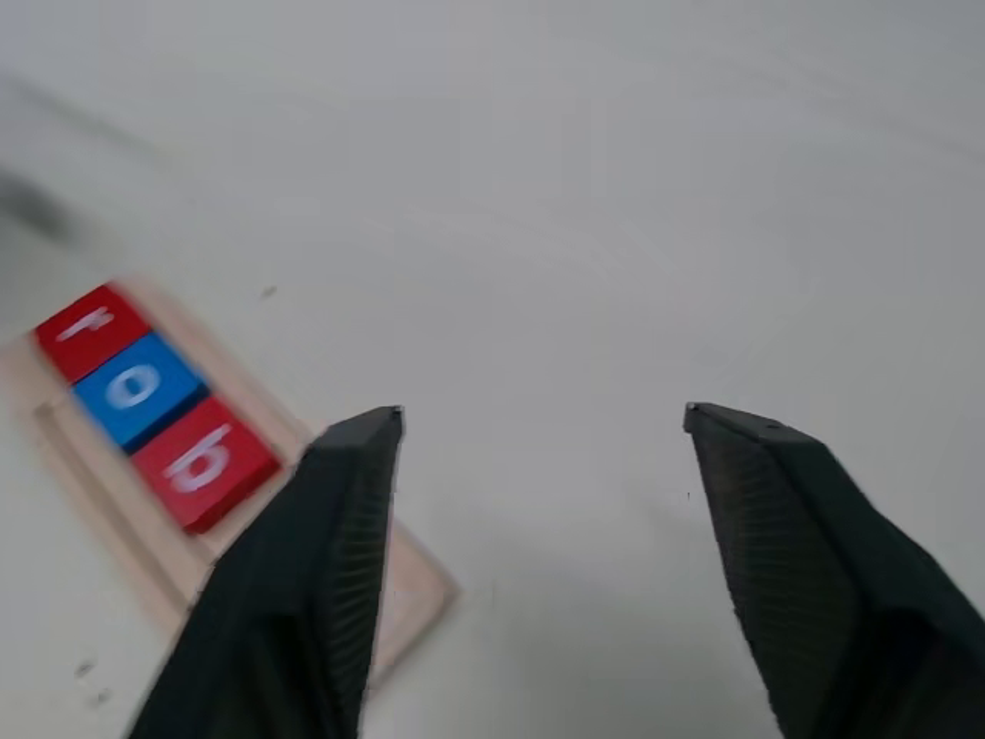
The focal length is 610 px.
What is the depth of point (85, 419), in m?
0.197
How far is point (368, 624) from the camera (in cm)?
7.6
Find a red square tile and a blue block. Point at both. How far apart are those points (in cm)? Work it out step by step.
Red square tile: at (207, 462), depth ≈ 18.1 cm
Blue block: at (139, 393), depth ≈ 19.2 cm
Difference across the image ≈ 3.3 cm
Depth difference = 19.2 - 18.1 = 1.1 cm
Straight-line distance = √(difference across the image² + depth difference²) = √(3.3² + 1.1²) = 3.5 cm
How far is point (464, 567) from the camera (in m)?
0.167
